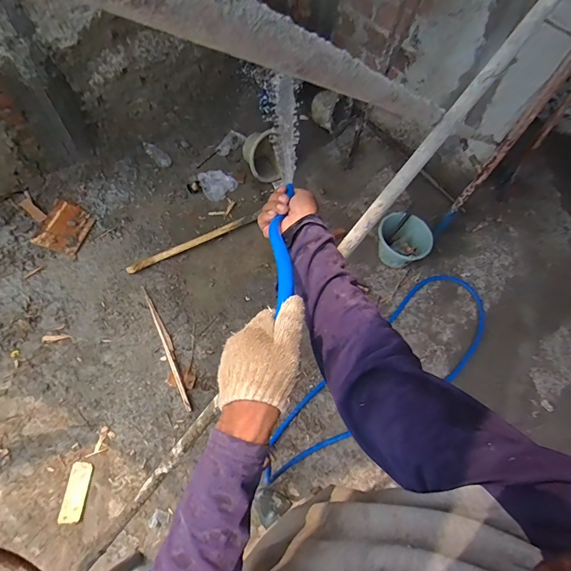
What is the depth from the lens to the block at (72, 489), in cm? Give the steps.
Opposite edges: (84, 461), (67, 524)
Physical size parallel to the image plane ≈ 21.7 cm
Apparent size = √((84 − 67)² + (524 − 461)²) = 65 px
Focal length ≈ 360 px
Distance = focal length × physical size / apparent size = 360 × 21.7 / 65 = 120.2 cm
